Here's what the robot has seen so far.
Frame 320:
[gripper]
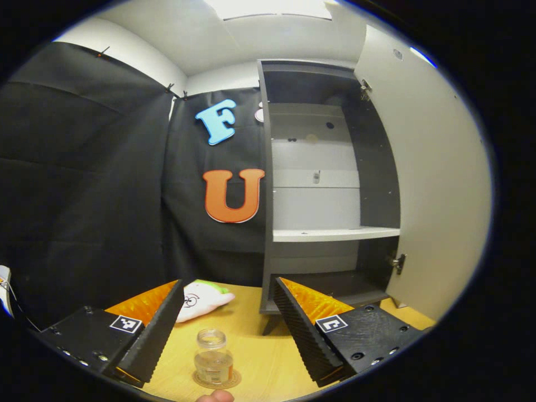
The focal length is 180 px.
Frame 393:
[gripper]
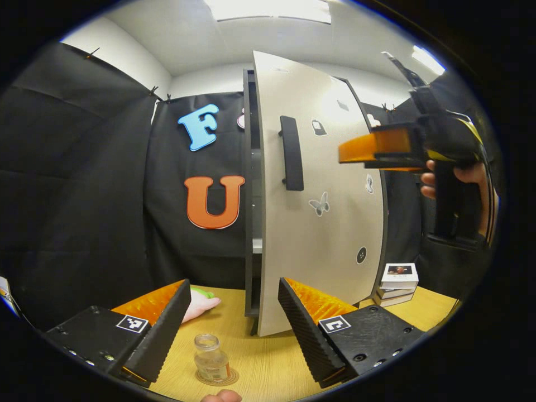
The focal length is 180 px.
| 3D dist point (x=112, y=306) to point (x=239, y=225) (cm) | 82.2 |
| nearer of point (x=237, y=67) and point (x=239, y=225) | point (x=239, y=225) |
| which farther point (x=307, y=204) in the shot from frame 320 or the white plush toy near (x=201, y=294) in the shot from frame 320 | point (x=307, y=204) in the shot from frame 320 |
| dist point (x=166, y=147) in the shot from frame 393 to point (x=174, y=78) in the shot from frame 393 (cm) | 142.2 |
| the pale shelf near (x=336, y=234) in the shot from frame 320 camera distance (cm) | 33.8 |
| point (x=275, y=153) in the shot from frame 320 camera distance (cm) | 62.1 |
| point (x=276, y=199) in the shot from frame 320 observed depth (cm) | 60.1 |
